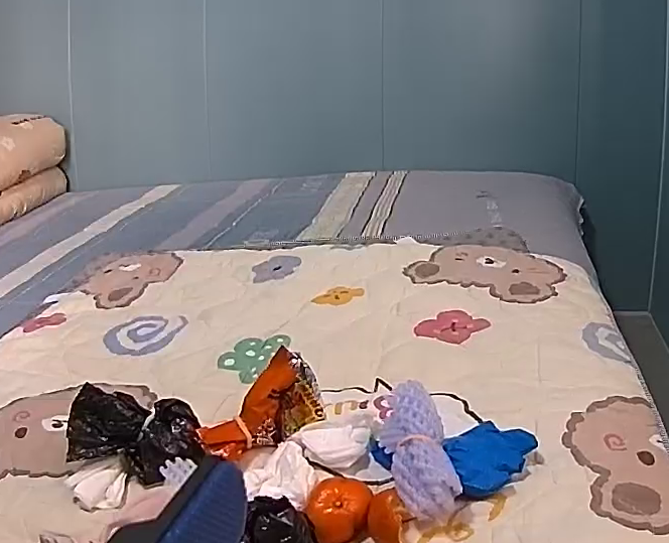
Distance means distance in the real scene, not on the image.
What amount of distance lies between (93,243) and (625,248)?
1564mm

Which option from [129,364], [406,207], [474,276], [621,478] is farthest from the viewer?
[406,207]

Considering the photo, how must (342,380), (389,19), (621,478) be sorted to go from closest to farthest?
(621,478), (342,380), (389,19)

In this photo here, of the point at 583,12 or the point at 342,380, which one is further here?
the point at 583,12

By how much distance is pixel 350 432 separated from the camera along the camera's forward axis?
1.719 ft

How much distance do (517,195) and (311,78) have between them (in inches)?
31.30

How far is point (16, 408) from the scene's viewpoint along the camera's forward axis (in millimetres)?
643

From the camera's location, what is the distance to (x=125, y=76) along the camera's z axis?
6.739 feet

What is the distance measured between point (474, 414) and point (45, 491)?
408mm

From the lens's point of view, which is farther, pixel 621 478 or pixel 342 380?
pixel 342 380

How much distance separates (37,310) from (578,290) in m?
0.84

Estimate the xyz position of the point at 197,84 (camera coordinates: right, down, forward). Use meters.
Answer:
(-0.484, -0.619, 1.998)

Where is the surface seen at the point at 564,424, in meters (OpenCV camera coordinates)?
(0.195, 0.134, 0.496)

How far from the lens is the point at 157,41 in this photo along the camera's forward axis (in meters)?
1.99

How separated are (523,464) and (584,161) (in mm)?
1532

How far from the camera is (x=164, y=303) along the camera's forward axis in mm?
879

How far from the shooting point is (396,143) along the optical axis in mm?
1894

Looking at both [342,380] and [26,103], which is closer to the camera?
[342,380]

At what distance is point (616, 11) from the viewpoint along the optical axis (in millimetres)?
1577

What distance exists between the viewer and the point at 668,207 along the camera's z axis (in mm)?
1628

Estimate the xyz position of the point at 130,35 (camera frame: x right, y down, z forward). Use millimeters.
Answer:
(-761, -809, 2001)

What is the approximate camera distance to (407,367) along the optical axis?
63.7 centimetres

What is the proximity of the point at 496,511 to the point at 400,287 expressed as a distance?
43.8cm
